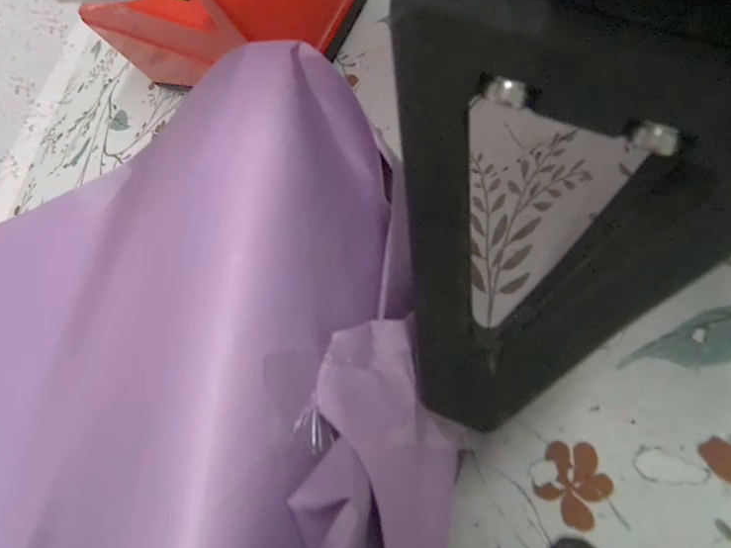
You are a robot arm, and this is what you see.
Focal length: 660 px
1. How far back is the spot at pixel (334, 38) relative to the spot at pixel (298, 395), as seen by the camera (cm)?
13.7 cm
2. How far back is the spot at pixel (145, 315) relative to the spot at pixel (638, 311), as seen by the camera (cm)?
3.3 cm
3. How far back is the spot at pixel (545, 454) relative to the spot at pixel (75, 500), as seen by the camera (cm)?
2.5 cm
4. Any idea how far the spot at pixel (176, 442) is from the spot at pixel (545, 454) (cm)?
8.3 cm
5. what depth is the spot at pixel (176, 442) at
[cm]
12.4 cm
6. Work out how far the spot at pixel (638, 311) is from the spot at pixel (334, 38). [cm]
18.9 cm
